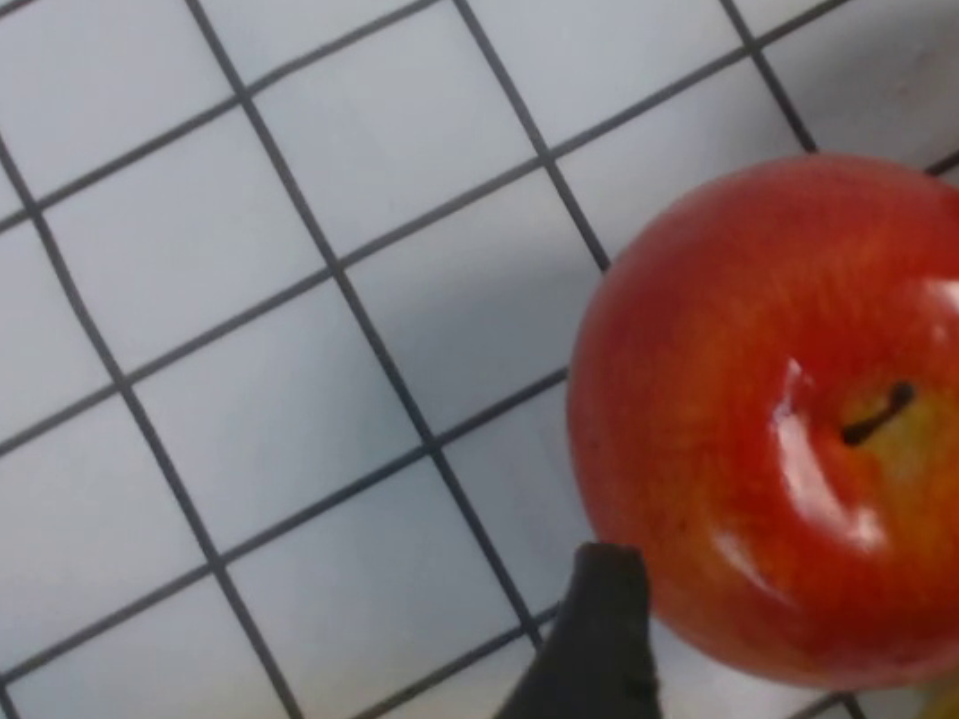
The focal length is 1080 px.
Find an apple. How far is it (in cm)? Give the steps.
Position in the image: (830, 407)
Opposite edges: (801, 158), (863, 687)
Size in the image = sqrt((863 - 801)**2 + (687 - 158)**2) = 533 px
True size ~ 7.6 cm
Depth = focal length * true size / size in the image = 1080 * 7.6 / 533 = 15.4 cm
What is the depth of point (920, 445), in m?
0.146
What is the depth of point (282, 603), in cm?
21.3
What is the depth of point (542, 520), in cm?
21.4
